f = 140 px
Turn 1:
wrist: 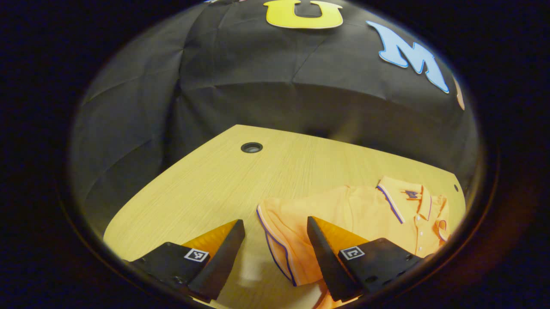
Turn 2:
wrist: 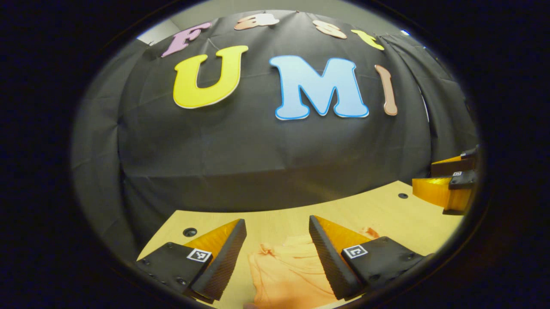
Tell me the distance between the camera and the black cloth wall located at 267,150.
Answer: Estimated at 45.1 cm.
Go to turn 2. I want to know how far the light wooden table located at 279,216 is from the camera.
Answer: 45.0 cm, roughly.
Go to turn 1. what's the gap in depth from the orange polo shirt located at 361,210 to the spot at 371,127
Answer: The spot at 371,127 is farther by 17.6 cm.
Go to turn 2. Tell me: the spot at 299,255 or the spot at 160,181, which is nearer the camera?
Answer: It looks like the spot at 299,255 is nearer.
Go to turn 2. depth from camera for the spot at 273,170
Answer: The spot at 273,170 sits about 46.1 cm away.
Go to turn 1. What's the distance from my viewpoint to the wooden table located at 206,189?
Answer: Its depth is about 21.7 cm.
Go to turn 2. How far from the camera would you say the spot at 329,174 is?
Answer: It's about 49.5 cm away.
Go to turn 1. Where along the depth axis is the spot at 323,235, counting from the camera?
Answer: The camera is 9.6 cm from the spot at 323,235.
